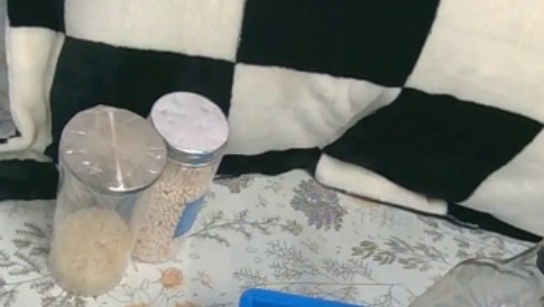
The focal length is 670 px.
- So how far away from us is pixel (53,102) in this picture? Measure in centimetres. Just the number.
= 55.6
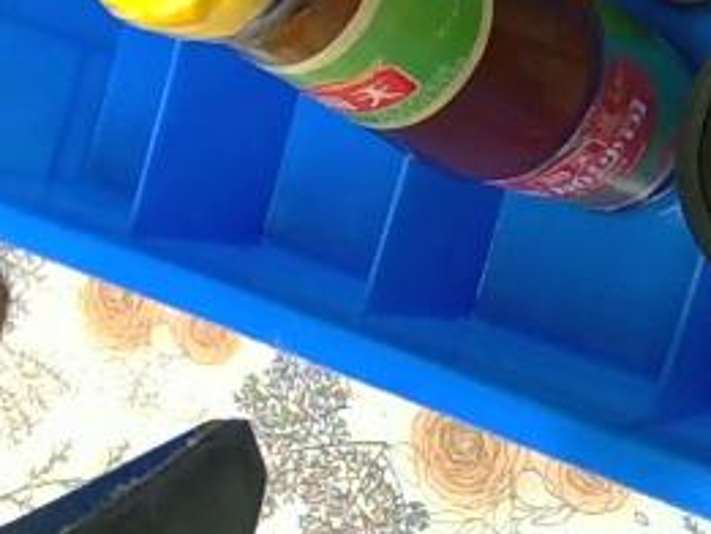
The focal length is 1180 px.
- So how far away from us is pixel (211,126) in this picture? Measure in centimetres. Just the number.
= 36.5
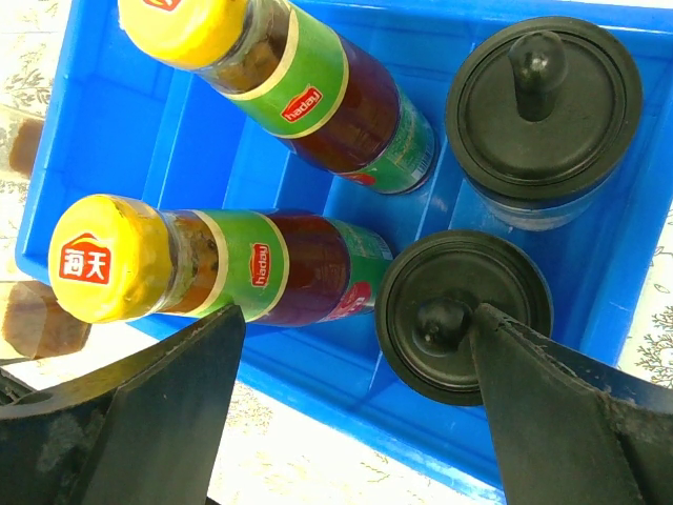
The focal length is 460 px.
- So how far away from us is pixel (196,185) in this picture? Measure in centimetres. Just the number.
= 31.0
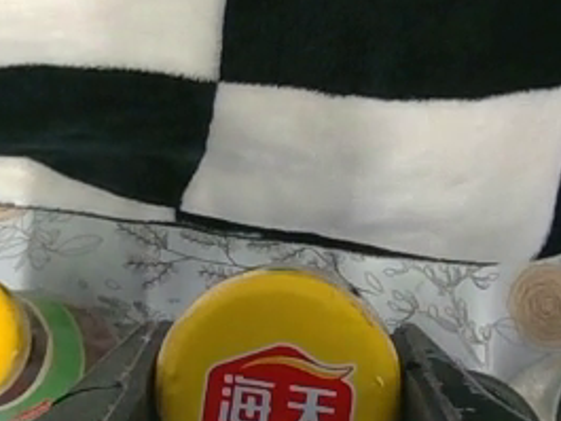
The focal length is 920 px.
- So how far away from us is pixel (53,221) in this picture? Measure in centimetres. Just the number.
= 42.1
